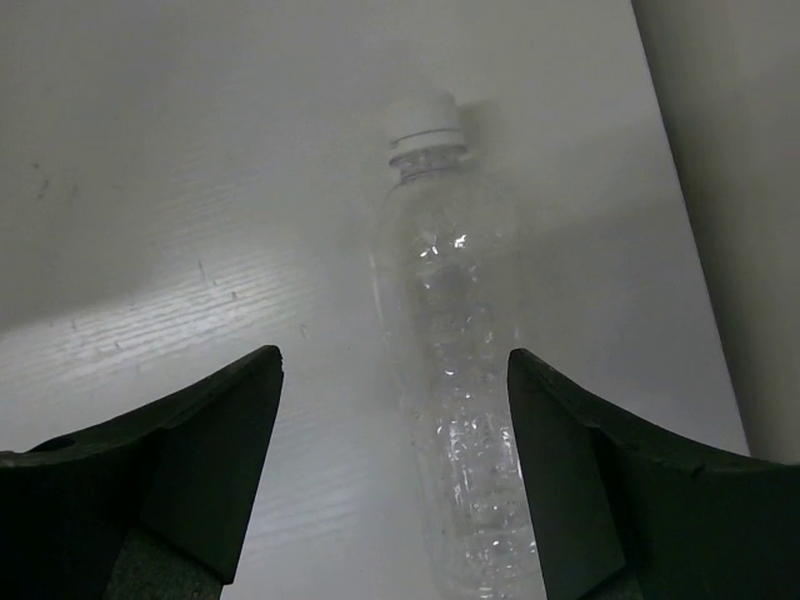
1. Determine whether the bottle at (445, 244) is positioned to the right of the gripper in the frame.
Yes.
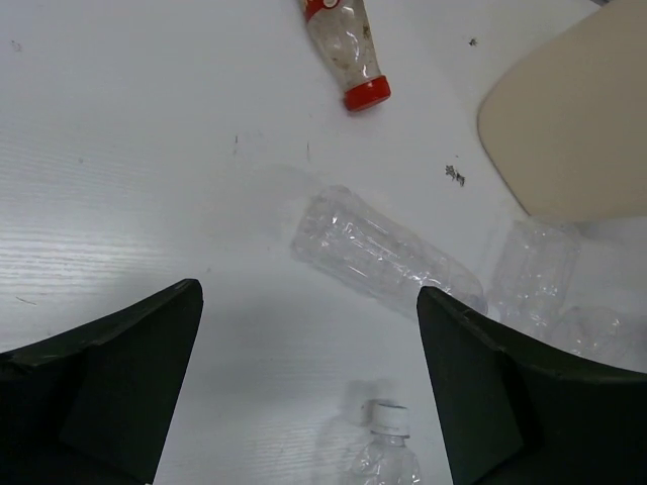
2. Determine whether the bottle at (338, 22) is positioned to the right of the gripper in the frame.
Yes.
